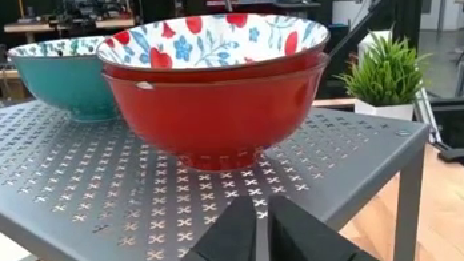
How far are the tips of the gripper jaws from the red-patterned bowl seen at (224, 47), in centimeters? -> Roughly 18.4 centimeters.
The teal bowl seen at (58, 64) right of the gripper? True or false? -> False.
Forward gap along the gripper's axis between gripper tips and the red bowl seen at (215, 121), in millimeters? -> Roughly 82 millimeters.
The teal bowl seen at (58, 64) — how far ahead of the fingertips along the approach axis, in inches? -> Roughly 7.4 inches.
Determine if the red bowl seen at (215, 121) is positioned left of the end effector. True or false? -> True.
